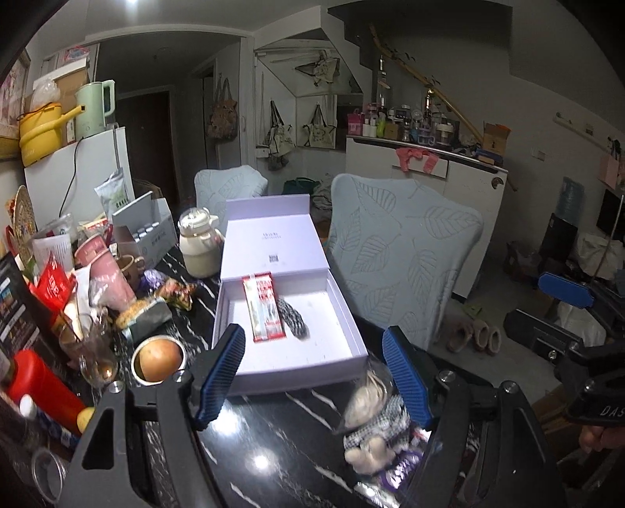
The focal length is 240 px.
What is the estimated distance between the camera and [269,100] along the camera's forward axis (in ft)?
5.780

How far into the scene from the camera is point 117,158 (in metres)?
0.671

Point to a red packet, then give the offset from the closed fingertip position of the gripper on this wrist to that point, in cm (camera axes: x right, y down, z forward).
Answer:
(263, 308), offset (-8.8, 4.6, 29.7)

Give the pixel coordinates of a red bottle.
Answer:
(47, 390)

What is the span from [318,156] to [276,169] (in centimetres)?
45.5

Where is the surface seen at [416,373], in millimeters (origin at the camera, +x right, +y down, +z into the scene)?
(39, 40, 76)

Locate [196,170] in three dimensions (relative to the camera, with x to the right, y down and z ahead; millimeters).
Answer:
(-1652, -1351, 2979)

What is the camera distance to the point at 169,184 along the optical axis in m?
3.212

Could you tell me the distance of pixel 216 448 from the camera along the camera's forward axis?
230 millimetres

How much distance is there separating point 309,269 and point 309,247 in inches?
2.84

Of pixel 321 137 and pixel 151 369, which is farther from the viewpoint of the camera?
pixel 321 137

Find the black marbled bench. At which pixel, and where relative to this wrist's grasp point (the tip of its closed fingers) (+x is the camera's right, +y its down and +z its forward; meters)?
(281, 437), offset (-0.040, 0.195, 0.126)

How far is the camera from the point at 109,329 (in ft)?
1.162

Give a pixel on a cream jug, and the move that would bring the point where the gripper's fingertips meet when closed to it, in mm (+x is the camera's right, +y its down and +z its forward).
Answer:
[199,242], offset (-250, -82, 363)

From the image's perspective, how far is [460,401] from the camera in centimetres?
5.7

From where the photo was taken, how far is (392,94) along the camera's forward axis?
61.12 inches

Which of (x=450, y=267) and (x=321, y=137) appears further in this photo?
(x=321, y=137)

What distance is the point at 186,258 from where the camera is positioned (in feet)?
1.683

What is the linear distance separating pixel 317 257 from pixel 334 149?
2000 millimetres

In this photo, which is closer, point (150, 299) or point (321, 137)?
point (150, 299)

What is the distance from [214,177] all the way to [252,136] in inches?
49.84
